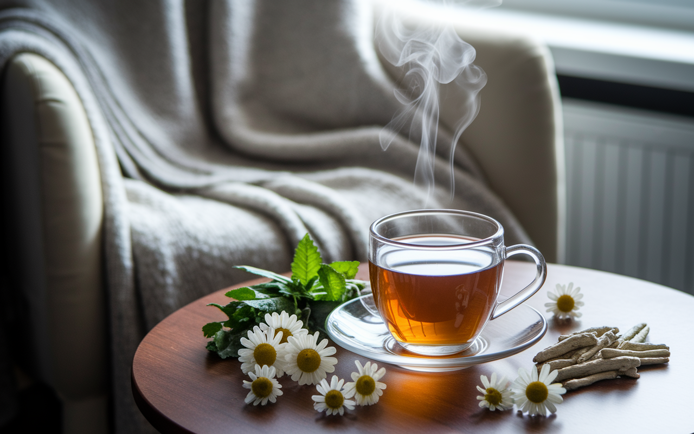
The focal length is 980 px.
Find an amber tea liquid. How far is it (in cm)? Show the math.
Location: (435, 290)
Endpoints: (374, 293), (499, 287)
Size in pixels = √((499 - 374)² + (293 - 287)²) = 125 px
Actual size ≈ 7.9 cm
Depth = focal length × actual size / size in pixels = 980 × 7.9 / 125 = 61.9 cm
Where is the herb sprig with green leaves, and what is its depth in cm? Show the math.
Location: (286, 297)
Endpoints: (204, 333), (358, 264)
Size in pixels = √((358 - 204)² + (333 - 264)²) = 169 px
Actual size ≈ 12.0 cm
Depth = focal length × actual size / size in pixels = 980 × 12.0 / 169 = 69.6 cm
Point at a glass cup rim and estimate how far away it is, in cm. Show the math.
Location: (436, 247)
Endpoints: (368, 229), (503, 229)
Size in pixels = 503 - 368 = 135 px
Actual size ≈ 8.6 cm
Depth = focal length × actual size / size in pixels = 980 × 8.6 / 135 = 62.4 cm
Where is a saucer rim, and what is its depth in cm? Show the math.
Location: (431, 360)
Endpoints: (333, 342), (537, 342)
Size in pixels = 537 - 333 = 204 px
Actual size ≈ 12.6 cm
Depth = focal length × actual size / size in pixels = 980 × 12.6 / 204 = 60.5 cm
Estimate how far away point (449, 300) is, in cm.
61.3
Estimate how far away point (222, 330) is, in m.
0.660
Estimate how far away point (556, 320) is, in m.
0.705
